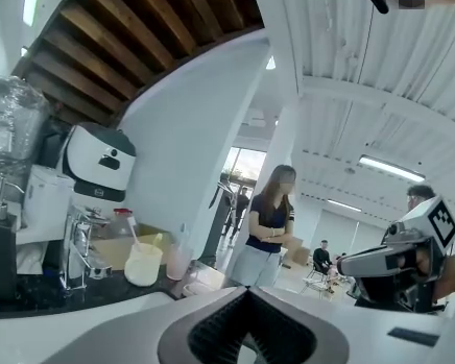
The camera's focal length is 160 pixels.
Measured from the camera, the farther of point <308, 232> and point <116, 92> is point <308, 232>.
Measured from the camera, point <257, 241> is 1.15 m away.
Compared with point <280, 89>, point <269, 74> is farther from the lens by 0.57 m.
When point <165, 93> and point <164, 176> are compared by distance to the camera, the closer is point <164, 176>.
